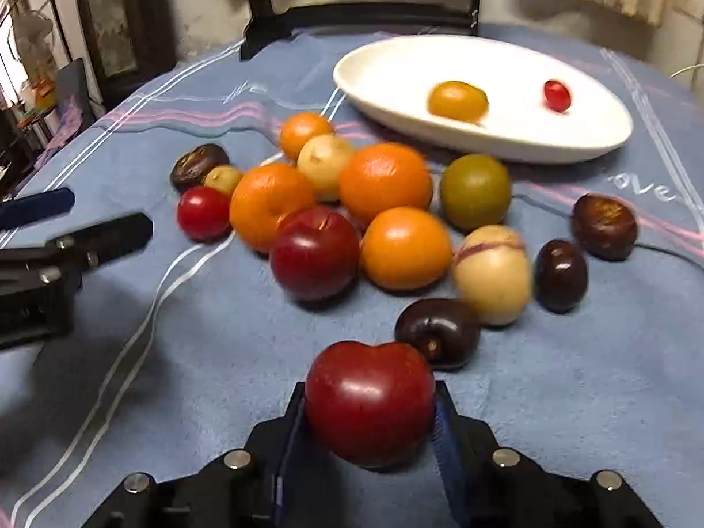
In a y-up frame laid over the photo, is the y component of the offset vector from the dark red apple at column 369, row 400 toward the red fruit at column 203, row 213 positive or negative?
positive
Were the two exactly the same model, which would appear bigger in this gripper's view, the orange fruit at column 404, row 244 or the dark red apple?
the dark red apple
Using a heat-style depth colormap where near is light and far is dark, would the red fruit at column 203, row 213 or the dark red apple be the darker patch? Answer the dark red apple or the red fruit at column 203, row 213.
the red fruit
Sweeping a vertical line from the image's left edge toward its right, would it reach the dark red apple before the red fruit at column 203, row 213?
no
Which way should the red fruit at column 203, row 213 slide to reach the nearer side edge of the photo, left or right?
left
